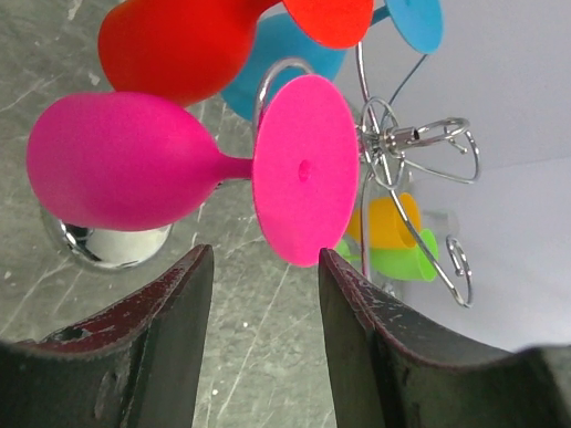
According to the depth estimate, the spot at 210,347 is 21.4 in from the camera.
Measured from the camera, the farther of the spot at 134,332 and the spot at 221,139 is the spot at 221,139.
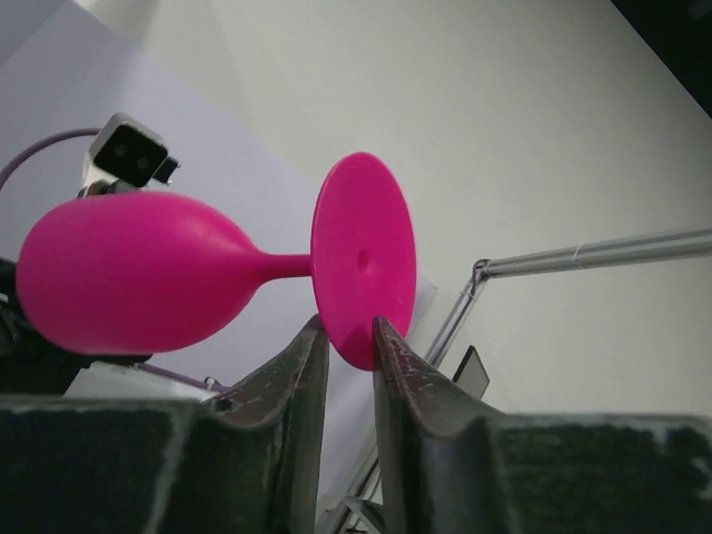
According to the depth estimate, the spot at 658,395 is 52.2 in from the camera.
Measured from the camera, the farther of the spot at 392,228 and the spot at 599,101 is the spot at 599,101.
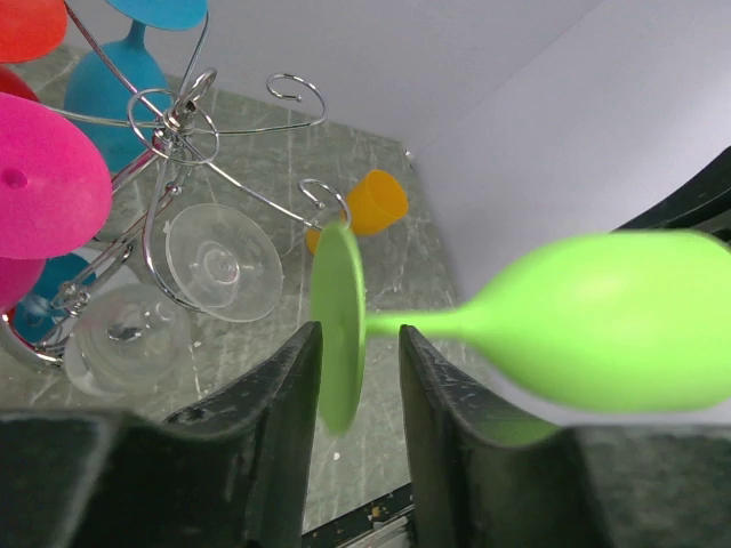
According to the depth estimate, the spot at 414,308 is 33.7 in from the camera.
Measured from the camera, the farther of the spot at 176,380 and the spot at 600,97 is the spot at 600,97.
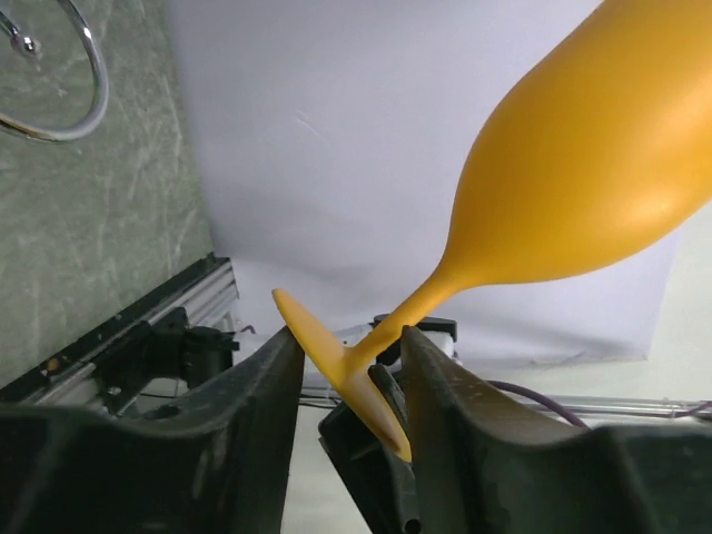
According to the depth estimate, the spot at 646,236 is 5.4 in from the camera.
